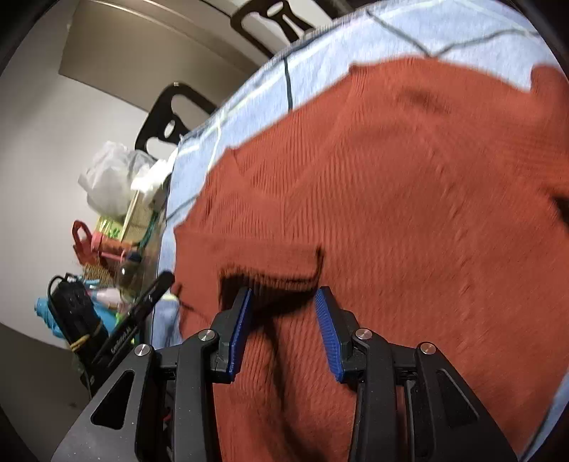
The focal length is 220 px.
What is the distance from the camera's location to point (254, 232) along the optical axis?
0.584 feet

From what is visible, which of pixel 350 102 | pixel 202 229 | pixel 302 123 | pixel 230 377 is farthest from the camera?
pixel 202 229

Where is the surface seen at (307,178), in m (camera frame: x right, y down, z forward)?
(0.018, -0.044, 0.155)

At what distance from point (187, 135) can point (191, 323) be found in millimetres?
416

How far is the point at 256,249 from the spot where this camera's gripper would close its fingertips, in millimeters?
48

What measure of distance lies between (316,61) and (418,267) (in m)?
0.27

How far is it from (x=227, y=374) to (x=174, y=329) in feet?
0.76

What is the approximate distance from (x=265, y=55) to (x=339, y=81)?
2.910ft

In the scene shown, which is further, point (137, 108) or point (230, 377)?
point (137, 108)

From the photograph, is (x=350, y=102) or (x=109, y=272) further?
(x=109, y=272)

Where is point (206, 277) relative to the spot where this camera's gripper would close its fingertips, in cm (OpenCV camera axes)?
(-7.6, 0.2, 7.5)

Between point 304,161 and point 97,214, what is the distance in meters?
0.98

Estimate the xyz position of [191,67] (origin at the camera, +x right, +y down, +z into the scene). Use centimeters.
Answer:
(-43.7, -81.8, 73.9)

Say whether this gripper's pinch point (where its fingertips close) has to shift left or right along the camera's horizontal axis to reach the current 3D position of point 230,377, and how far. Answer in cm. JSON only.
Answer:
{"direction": "left", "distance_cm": 2.0}

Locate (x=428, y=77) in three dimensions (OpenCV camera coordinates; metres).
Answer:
(0.102, -0.112, 0.094)

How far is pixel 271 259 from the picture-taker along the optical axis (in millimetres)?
145

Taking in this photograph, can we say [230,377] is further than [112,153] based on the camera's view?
No

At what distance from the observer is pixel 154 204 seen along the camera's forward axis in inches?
21.20

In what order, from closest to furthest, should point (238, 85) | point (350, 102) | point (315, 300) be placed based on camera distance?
point (315, 300), point (350, 102), point (238, 85)

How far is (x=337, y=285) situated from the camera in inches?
4.47

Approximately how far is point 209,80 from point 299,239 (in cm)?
110.0

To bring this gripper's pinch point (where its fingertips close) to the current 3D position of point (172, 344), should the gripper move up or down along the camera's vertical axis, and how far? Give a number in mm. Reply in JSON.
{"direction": "down", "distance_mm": 107}

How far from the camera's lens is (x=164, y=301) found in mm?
296

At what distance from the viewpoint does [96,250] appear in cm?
58.1

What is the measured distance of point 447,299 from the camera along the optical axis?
70 mm

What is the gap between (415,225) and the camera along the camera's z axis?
0.299 feet

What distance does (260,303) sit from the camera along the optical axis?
139 mm
